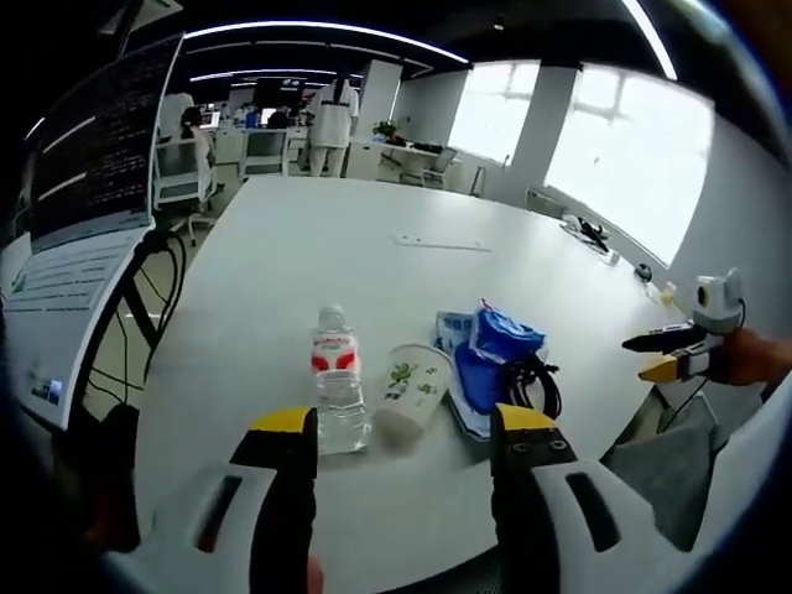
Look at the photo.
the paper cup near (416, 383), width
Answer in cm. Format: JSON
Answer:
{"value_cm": 5.8}
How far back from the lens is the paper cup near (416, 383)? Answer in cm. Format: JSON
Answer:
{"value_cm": 23.3}
